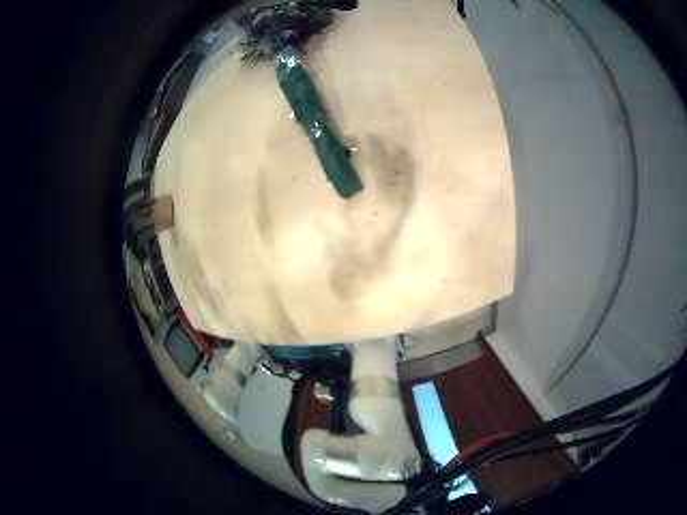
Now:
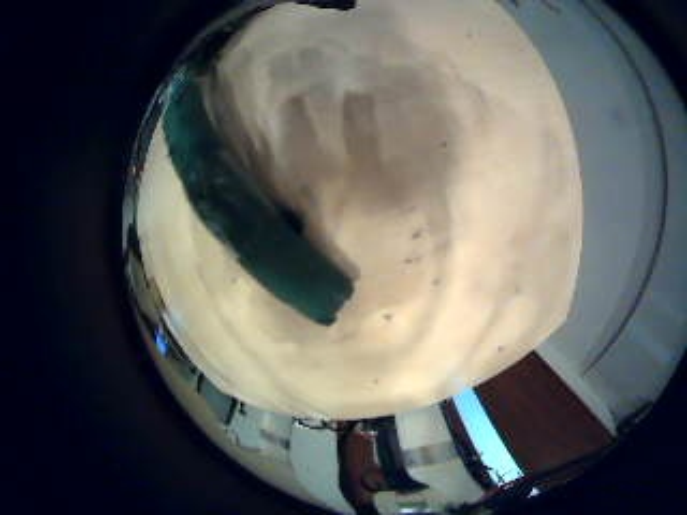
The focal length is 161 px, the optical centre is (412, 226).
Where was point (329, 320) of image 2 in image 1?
[347, 195]
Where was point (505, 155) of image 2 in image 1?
[447, 149]
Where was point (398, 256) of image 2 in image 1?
[388, 181]
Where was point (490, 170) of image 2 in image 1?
[437, 154]
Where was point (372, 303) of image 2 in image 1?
[367, 202]
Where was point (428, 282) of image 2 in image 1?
[399, 198]
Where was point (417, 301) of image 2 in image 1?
[392, 208]
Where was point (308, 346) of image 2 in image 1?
[323, 228]
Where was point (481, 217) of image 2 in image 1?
[429, 174]
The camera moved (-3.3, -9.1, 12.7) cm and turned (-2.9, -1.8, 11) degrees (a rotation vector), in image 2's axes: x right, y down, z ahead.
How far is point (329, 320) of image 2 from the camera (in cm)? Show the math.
In image 1: (347, 195)
Lens distortion: too large to triangulate
Depth ≈ 8.3 cm
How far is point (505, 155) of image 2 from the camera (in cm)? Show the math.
In image 1: (447, 149)
Lens distortion: too large to triangulate
Depth ≈ 10.4 cm
